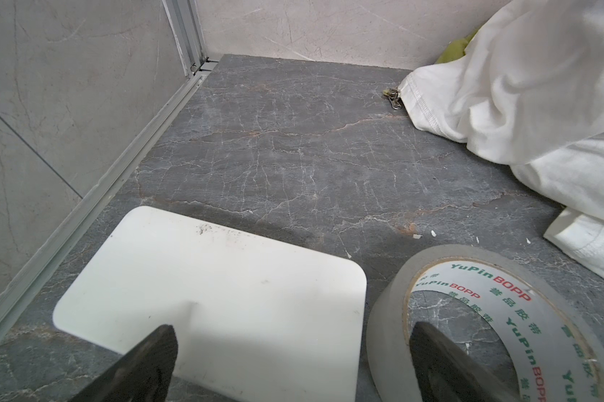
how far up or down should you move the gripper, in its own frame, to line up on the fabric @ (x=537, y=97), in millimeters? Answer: 75 mm up
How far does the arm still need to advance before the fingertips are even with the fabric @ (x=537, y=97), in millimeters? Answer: Around 140 mm
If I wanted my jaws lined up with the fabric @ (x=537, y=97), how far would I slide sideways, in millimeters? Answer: 193 mm to the right
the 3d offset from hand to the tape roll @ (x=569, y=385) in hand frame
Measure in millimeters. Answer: 128 mm to the right, 31 mm down and 3 mm forward
